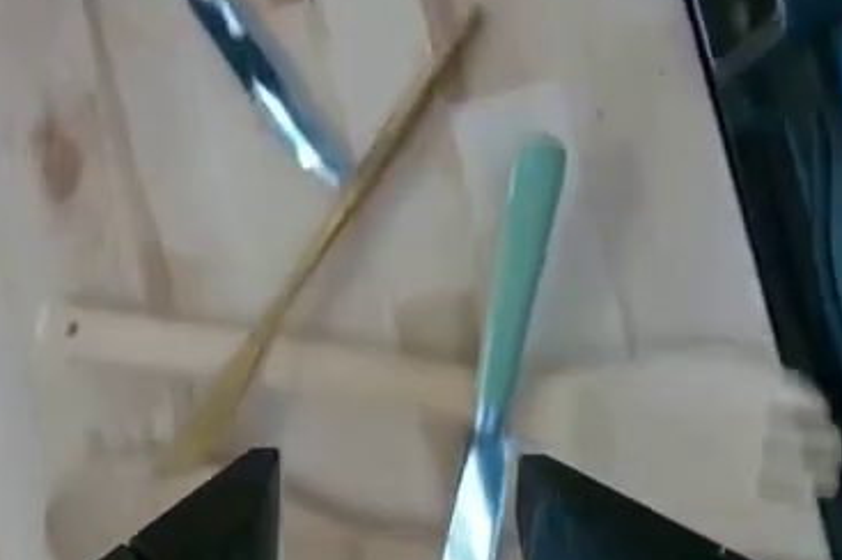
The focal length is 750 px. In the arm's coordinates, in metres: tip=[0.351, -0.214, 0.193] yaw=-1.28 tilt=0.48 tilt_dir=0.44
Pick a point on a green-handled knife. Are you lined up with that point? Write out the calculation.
Green-handled knife: at (482, 416)
Spot straight below the gripper: (392, 476)
Error right in the picture ≈ 0.034 m
Error up in the picture ≈ 0.021 m
Picture right, in the arm's axes = (cos(yaw), sin(yaw)) = (cos(-1.28), sin(-1.28)) = (0.287, -0.958)
Picture up, in the arm's axes = (-sin(yaw), cos(yaw)) = (0.958, 0.287)
Move = error right × picture right + error up × picture up = 0.034 × (0.287, -0.958) + 0.021 × (0.958, 0.287) = (0.030, -0.027) m
Target = tip + move = (0.351, -0.214) + (0.030, -0.027) = (0.381, -0.241) m
Length of the move = √(0.030² + (-0.027)²) = 0.040 m
Lined up (within 0.02 m)? 0.040 ≥ 0.02, so no
